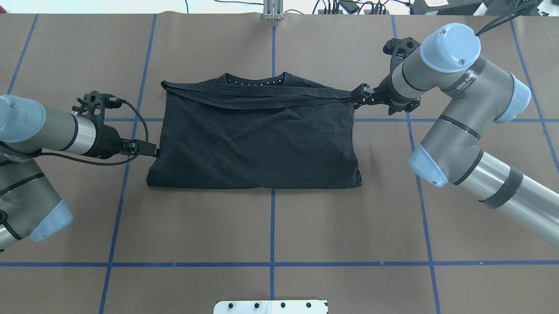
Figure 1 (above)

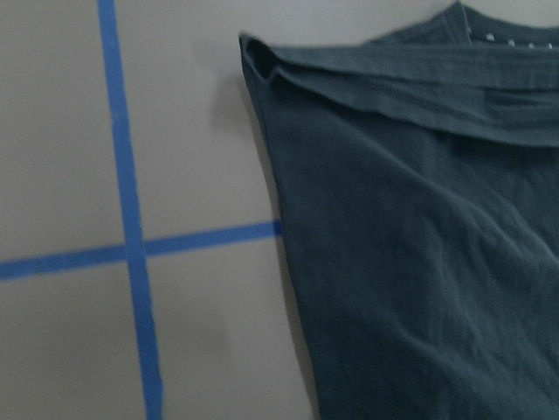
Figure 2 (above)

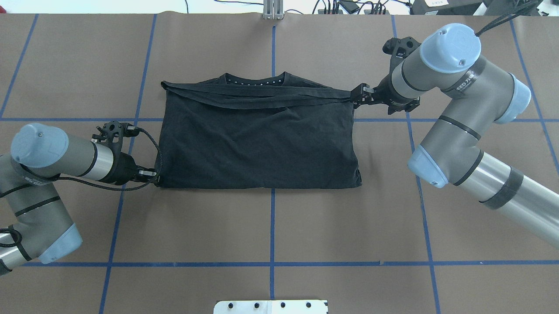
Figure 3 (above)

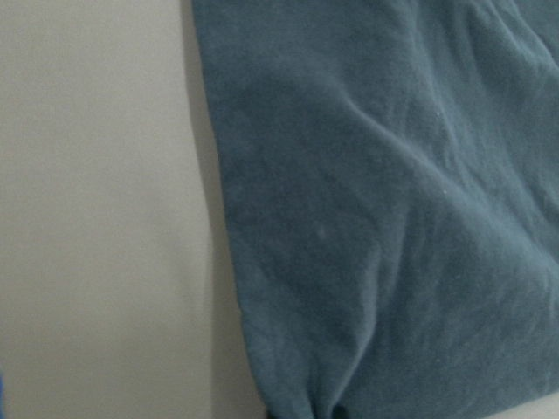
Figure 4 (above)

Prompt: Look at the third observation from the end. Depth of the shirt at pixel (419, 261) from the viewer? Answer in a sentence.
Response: Seen from the camera, the shirt at pixel (419, 261) lies at a depth of 23.5 centimeters.

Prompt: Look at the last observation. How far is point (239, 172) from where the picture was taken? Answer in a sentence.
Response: Looking through the camera, point (239, 172) is about 15.8 centimeters away.

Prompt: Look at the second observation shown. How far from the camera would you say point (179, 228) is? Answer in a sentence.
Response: In camera coordinates, point (179, 228) has a depth of 23.0 centimeters.

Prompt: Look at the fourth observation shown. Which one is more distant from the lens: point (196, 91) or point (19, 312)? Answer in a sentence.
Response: Looking at point (196, 91) and point (19, 312), the one further back is point (196, 91).

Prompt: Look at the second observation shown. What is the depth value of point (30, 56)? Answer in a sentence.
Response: The distance between the camera and point (30, 56) comes out to 23.3 centimeters.

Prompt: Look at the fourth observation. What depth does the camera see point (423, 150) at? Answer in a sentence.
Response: From where the picture was taken, point (423, 150) is about 16.6 centimeters away.

